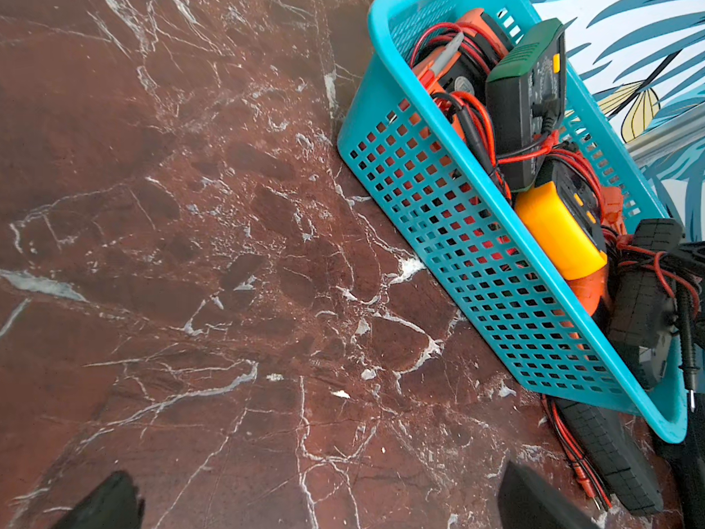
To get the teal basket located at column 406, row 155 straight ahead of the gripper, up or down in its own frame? It's up.
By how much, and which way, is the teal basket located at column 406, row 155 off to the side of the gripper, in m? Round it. 0.06 m to the right, approximately.
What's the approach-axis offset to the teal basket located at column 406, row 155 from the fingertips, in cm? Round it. 21 cm along the approach axis.
